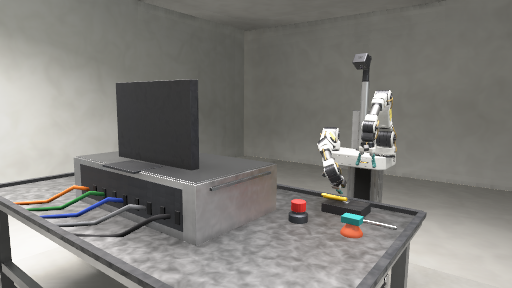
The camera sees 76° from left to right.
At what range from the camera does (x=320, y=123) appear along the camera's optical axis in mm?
6827

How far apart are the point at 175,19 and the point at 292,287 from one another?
19.483 feet

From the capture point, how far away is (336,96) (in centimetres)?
656.2

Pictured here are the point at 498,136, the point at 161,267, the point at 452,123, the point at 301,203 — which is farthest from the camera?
the point at 452,123

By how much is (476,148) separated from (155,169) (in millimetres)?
5384

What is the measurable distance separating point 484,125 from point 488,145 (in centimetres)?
31.7

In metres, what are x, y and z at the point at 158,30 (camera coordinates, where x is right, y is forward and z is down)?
(-1.715, 5.818, -1.996)

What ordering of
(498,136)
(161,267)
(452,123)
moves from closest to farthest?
(161,267), (498,136), (452,123)

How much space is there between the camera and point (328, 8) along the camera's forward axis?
19.079 feet

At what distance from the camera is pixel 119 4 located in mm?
5210

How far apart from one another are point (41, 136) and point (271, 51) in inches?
188.00

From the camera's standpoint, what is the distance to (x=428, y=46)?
550.6 centimetres

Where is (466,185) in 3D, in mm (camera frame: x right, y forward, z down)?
(3409, 5358, 672)

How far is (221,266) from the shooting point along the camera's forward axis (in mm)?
1210

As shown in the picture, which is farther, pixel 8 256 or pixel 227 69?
pixel 227 69

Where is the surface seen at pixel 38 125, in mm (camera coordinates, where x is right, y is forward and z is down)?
(-2926, 4450, -249)

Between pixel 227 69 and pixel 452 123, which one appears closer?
pixel 452 123

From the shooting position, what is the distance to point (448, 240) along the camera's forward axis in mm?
3206

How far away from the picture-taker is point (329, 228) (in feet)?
5.194

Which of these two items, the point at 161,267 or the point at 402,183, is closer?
the point at 161,267

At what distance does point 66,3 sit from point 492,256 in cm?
579.4

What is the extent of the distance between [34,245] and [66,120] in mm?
2240

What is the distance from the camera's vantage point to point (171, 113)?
5.407ft
